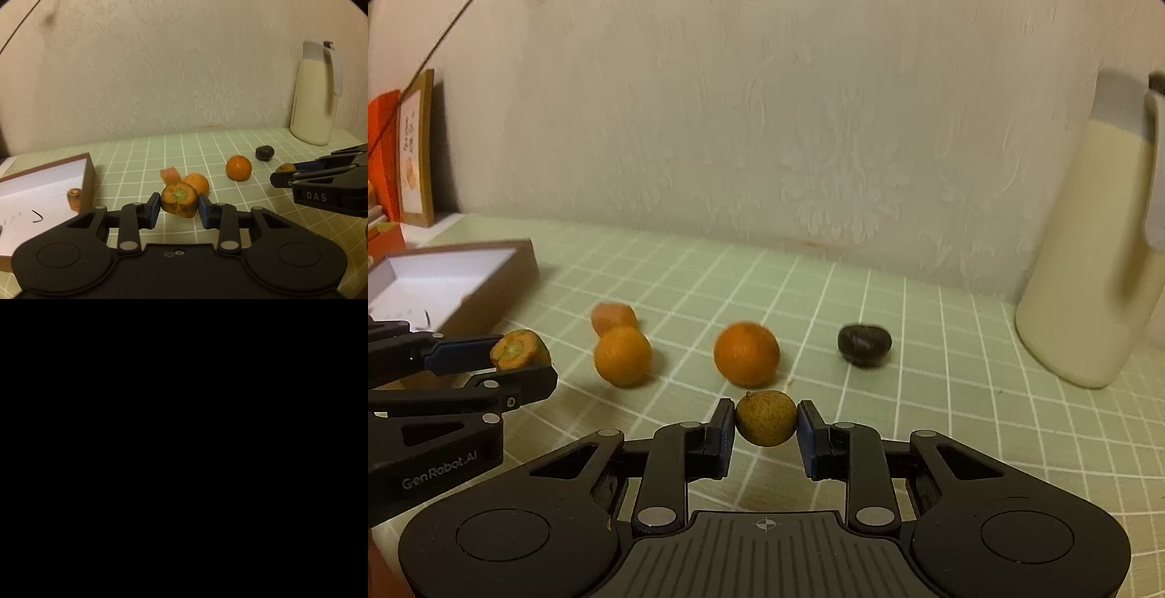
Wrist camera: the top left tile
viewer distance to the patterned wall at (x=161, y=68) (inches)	14.6
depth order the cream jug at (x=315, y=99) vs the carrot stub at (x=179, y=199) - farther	cream jug
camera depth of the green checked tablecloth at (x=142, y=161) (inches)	13.3
